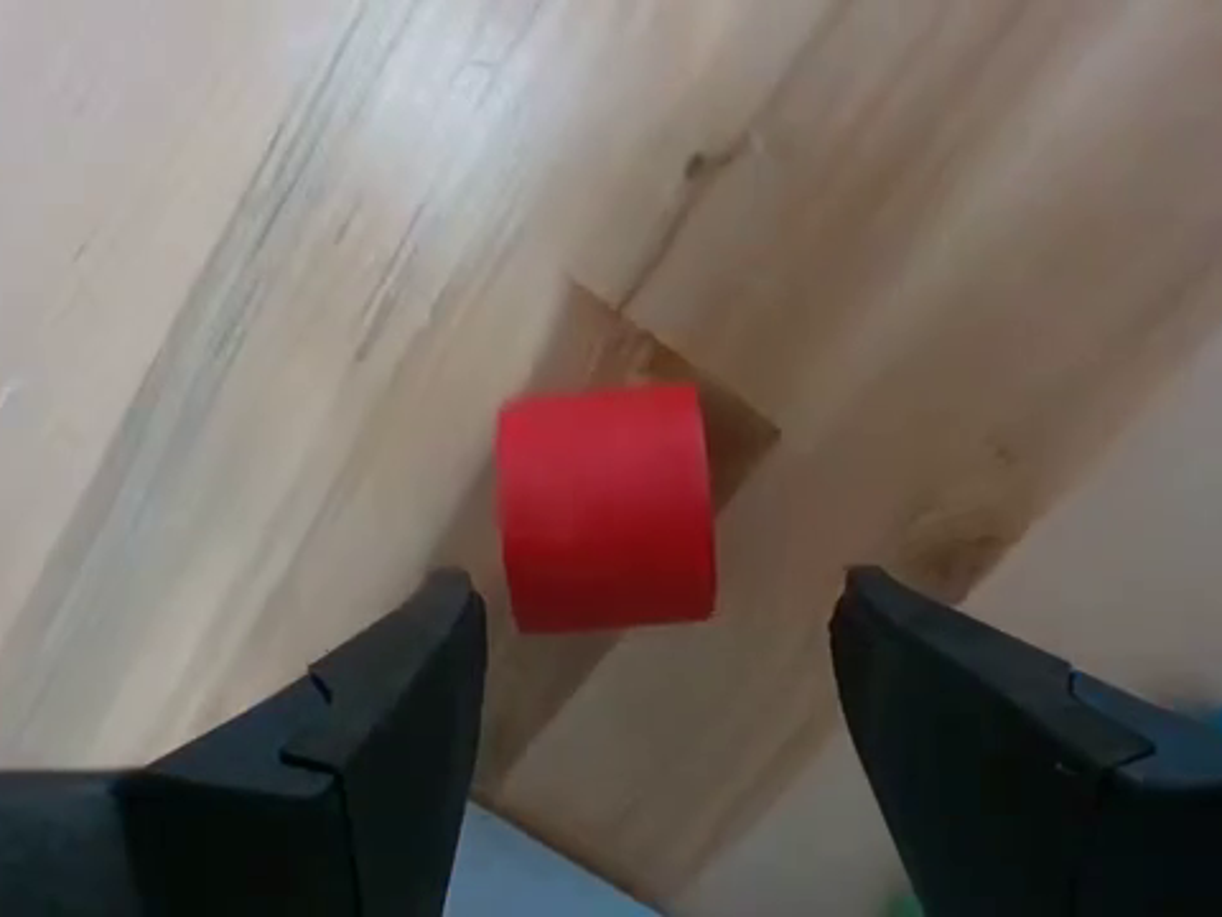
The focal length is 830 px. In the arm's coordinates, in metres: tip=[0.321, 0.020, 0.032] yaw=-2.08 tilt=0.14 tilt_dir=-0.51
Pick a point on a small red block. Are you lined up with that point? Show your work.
Small red block: at (607, 505)
Where the gripper would land: (653, 595)
Error right in the image: about -0.007 m
Error up in the image: about 0.013 m
Image right, in the arm's axes = (cos(yaw), sin(yaw)) = (cos(-2.08), sin(-2.08)) = (-0.487, -0.873)
Image up, in the arm's axes = (-sin(yaw), cos(yaw)) = (0.873, -0.487)
Move = error right * image right + error up * image up = -0.007 * (-0.487, -0.873) + 0.013 * (0.873, -0.487) = (0.015, 0.000) m
Goal = tip + move = (0.321, 0.020) + (0.015, 0.000) = (0.336, 0.020) m
Length of the move = sqrt(0.015^2 + 0.000^2) = 0.015 m
Lined up (within 0.02 m)? 0.015 < 0.02, so yes
